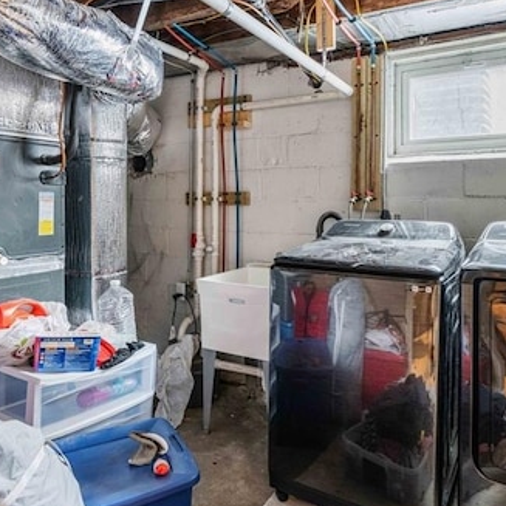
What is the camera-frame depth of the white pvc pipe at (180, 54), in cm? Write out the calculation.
Edge pixels: (152, 41), (209, 66)
Actual size across the line of sight ~ 40.4 cm
Apparent size = sqrt((209 - 152)**2 + (66 - 41)**2) = 62 px
Focal length ~ 470 px
Depth = focal length * actual size / apparent size = 470 * 40.4 / 62 = 306.3 cm
